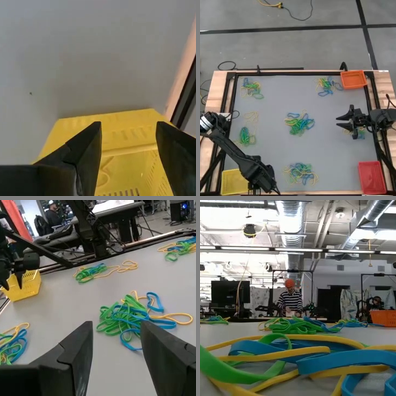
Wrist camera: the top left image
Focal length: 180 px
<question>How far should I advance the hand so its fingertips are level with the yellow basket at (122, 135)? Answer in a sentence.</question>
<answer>Ignoring sideways offset, the yellow basket at (122, 135) is ahead of the fingertips along the gripper's pointing direction by 1.4 centimetres.</answer>
